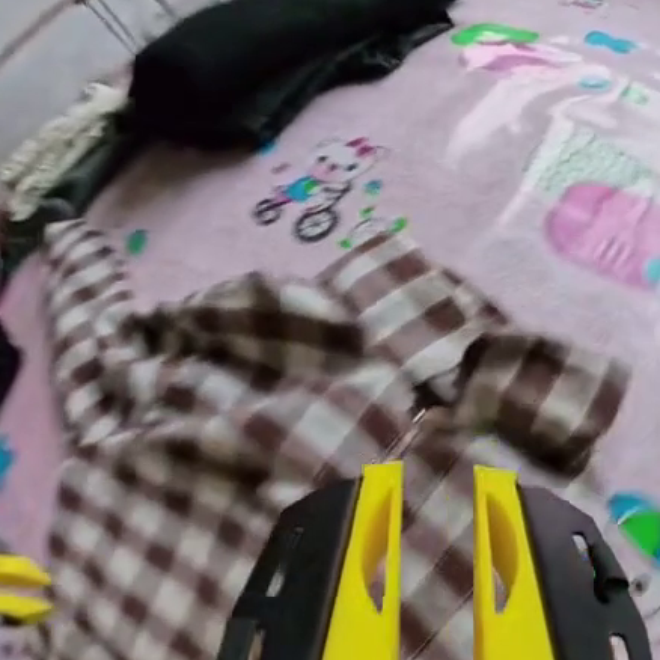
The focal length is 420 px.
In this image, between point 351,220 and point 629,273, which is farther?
point 351,220

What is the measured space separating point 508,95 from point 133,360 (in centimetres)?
51.0

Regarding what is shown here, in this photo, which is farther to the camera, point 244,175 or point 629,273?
point 244,175

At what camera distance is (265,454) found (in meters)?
0.276

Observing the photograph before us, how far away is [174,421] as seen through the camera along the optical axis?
0.334 meters

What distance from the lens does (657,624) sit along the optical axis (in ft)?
0.512

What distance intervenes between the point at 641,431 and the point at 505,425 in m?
0.101

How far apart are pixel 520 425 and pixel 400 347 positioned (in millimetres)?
103

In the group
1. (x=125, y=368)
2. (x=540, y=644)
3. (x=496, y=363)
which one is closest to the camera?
(x=540, y=644)

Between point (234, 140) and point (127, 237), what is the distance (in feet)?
0.633

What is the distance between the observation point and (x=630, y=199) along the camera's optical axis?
1.089 feet

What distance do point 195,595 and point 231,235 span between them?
36.4cm

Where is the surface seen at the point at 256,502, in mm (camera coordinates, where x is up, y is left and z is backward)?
(-118, 56, -282)

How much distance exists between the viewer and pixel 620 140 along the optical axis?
378 millimetres

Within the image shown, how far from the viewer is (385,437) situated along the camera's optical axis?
0.266 meters

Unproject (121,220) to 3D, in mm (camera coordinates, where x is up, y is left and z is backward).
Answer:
(179, 317, -622)

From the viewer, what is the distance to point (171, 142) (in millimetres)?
700

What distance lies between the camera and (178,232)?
53.1 centimetres

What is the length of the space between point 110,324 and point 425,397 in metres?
0.352

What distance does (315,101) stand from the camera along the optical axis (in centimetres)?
58.9

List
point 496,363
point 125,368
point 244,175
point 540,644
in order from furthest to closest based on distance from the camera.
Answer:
point 244,175
point 125,368
point 496,363
point 540,644

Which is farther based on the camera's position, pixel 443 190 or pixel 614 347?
pixel 443 190

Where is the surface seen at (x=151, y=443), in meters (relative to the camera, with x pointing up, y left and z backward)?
(-0.084, 0.151, -0.331)
